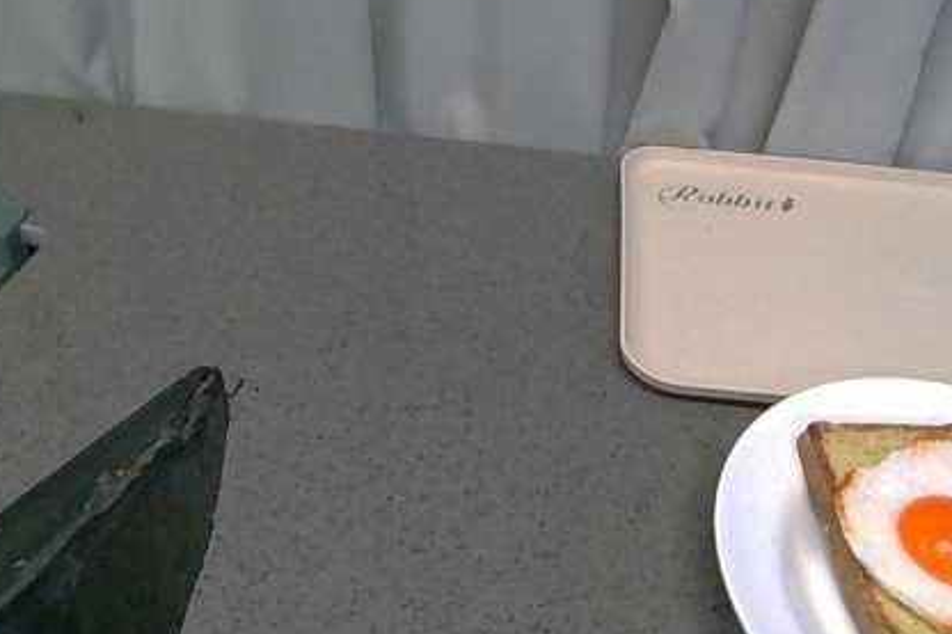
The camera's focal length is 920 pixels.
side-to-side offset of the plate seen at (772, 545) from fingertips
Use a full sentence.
Measured left/right from the fingertips, the plate seen at (772, 545) sits 4.0 in to the right.
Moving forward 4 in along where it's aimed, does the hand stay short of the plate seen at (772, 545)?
Yes
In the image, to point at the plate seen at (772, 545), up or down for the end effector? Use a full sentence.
From the wrist cam's viewpoint, getting the tool on the plate seen at (772, 545) means going down.
